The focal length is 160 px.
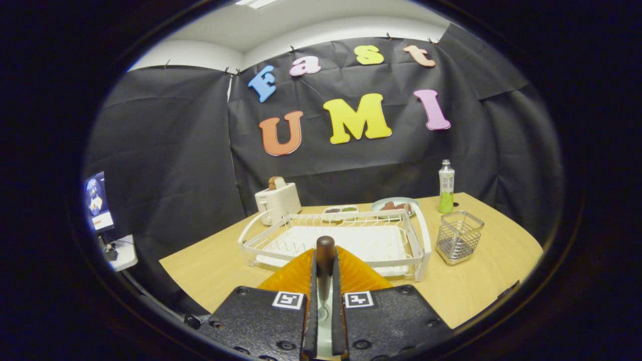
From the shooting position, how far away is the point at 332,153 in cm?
86.1

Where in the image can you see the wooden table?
[481,286]

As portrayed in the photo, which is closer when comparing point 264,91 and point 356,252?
point 356,252

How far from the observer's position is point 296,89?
2.740ft

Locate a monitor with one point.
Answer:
(98,201)

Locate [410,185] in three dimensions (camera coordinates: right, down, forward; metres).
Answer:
(0.444, 0.001, 0.764)

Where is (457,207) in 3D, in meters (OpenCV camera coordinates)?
(0.503, 0.097, 0.457)

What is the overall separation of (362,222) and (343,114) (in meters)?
0.658

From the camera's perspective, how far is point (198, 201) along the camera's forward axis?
0.718 meters

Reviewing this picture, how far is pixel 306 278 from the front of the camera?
93 mm

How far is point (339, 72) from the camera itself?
755 millimetres

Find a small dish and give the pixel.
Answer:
(340, 211)

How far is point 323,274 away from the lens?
11.8cm

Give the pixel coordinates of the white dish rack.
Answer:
[419, 240]

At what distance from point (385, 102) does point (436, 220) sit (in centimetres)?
72.5

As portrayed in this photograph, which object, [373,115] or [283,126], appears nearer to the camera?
[373,115]

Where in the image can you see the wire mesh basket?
[459, 236]

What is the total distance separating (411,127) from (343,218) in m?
0.651

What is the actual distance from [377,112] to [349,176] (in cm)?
43.8

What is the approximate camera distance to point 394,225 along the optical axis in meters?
0.445

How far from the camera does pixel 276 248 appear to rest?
15.63 inches

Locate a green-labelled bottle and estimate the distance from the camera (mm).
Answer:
(446, 186), 428 mm

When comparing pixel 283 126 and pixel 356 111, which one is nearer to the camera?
pixel 356 111
